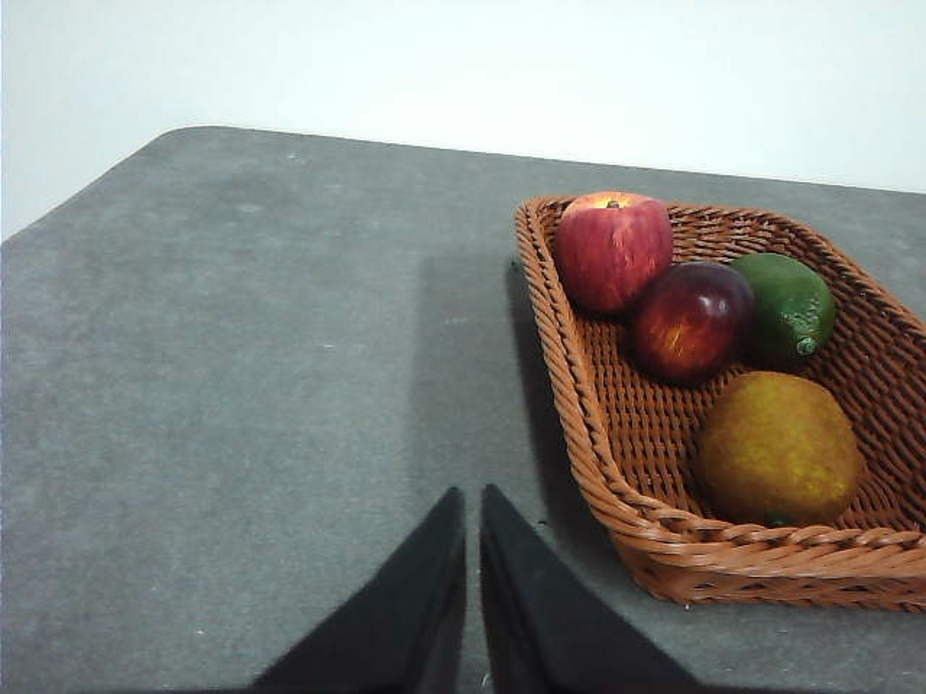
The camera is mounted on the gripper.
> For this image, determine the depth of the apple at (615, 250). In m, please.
0.367 metres.
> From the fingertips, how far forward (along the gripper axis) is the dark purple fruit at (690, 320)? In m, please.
0.203 metres.
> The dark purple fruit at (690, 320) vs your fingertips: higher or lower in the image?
Higher.
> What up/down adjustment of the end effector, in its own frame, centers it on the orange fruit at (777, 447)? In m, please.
0.052 metres down.
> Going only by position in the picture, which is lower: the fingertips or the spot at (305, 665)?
The spot at (305, 665).
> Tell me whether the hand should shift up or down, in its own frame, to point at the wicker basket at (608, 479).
Down.
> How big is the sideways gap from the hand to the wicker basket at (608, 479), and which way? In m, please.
0.043 metres to the right.
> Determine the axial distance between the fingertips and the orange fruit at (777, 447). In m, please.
0.116 metres.
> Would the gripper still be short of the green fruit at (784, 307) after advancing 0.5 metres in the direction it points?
No.
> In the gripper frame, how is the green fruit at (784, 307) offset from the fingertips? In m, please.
0.162 metres to the right; 0.030 metres down; 0.227 metres forward.
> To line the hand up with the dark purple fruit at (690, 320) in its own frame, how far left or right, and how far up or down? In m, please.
0.105 metres to the right; 0.030 metres down.
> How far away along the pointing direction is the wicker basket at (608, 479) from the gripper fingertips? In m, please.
0.082 metres.
